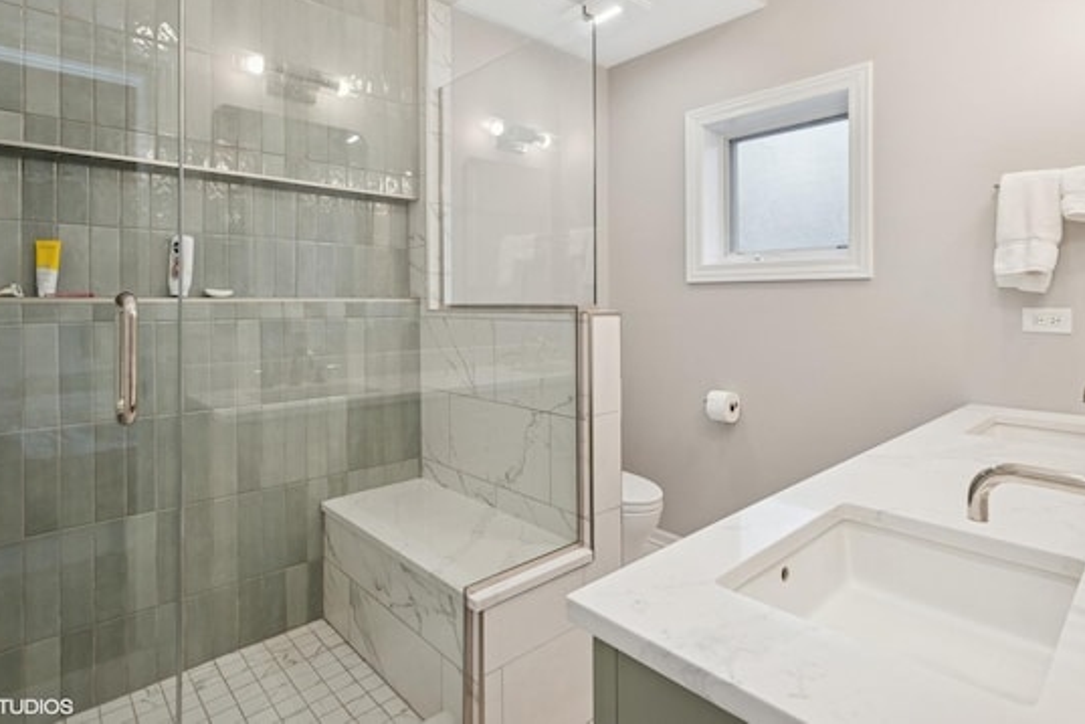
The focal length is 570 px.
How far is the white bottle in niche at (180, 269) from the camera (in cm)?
169.4
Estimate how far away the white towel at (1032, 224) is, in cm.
165.3
